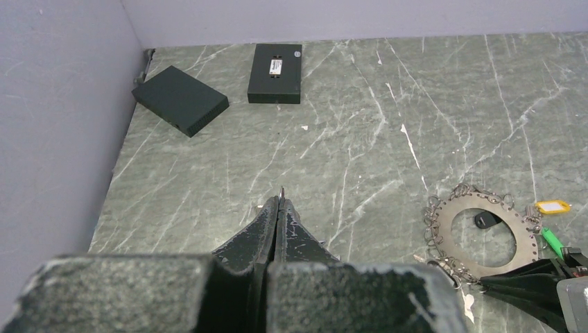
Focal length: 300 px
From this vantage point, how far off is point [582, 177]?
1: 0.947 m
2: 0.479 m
2
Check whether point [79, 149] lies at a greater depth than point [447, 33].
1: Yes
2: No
2
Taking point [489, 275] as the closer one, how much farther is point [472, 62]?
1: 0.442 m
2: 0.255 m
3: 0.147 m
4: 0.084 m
2
